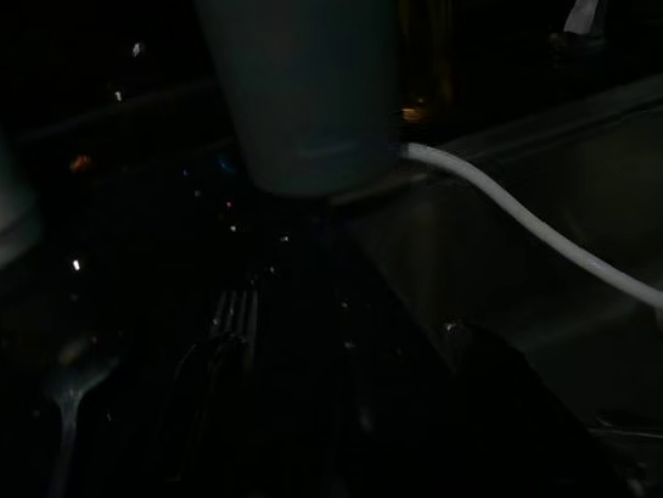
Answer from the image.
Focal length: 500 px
The actual distance between point (533,190) and point (209,324) is close to 0.27 m.
Between point (162,161) and point (285,152), the lens is nearest to point (285,152).
Seen from the camera, point (331,33) lies at a depth of 0.26 m.
Of point (366,147) and point (479,155), the one sitting further away is point (479,155).
Of the two, point (533,190) and point (209,324), the farther is point (533,190).
